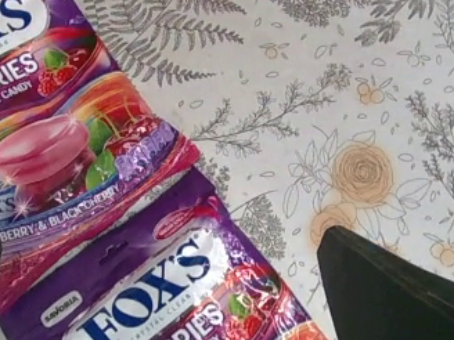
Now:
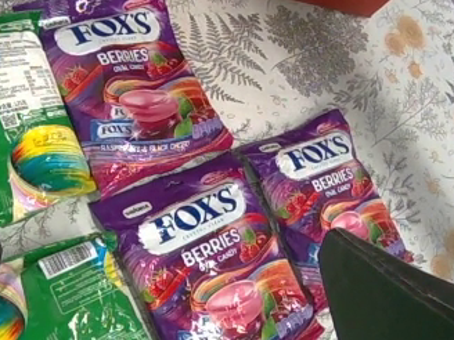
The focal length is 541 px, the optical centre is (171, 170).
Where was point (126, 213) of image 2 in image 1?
[46, 319]
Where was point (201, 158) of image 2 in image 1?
[156, 189]
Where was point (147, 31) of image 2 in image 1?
[26, 22]
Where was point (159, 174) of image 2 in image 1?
[90, 240]
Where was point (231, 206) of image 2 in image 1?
[201, 269]
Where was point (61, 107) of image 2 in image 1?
out of view
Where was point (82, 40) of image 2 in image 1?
out of view
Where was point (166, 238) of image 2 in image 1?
out of view
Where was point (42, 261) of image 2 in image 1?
out of view
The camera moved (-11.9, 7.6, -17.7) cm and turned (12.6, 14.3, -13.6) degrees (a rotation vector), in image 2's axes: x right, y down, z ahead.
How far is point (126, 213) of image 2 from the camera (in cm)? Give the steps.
Same point in image 1: (46, 319)
Lens distortion: small
Without the rotation = (46, 319) rotated by (-12.6, -14.3, 13.6) degrees = (-183, 422)
Shift in x = -183 - 126 = -309 px
Pixels from centre = -183 - 171 = -354 px
Depth = (focal length * move right - pixels from centre * move ahead) / shift = (541 * (-11.9) - (-354) * (-17.7)) / (-309) = (-6437.9 - 6265.8) / (-309) = -12703.7 / (-309) = 41.1 cm
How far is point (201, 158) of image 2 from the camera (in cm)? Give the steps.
Same point in image 1: (156, 189)
Lens distortion: small
Without the rotation = (156, 189) rotated by (-12.6, -14.3, 13.6) degrees = (-4, 293)
Shift in x = -4 - 201 = -205 px
Pixels from centre = -4 - 171 = -175 px
Depth = (focal length * move right - pixels from centre * move ahead) / shift = (541 * (-11.9) - (-175) * (-17.7)) / (-205) = (-6437.9 - 3097.5) / (-205) = -9535.4 / (-205) = 46.5 cm
